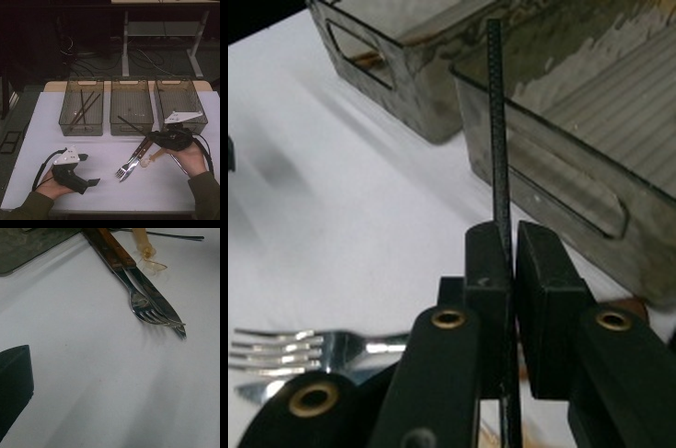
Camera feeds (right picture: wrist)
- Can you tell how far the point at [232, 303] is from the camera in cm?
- Approximately 24.2 cm.
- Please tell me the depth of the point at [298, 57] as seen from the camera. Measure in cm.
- Approximately 40.3 cm.
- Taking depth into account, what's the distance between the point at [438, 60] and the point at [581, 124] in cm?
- Approximately 10.9 cm.
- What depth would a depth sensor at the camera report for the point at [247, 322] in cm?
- Approximately 23.2 cm.
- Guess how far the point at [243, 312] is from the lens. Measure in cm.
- Approximately 23.6 cm.
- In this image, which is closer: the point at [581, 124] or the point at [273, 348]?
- The point at [273, 348].
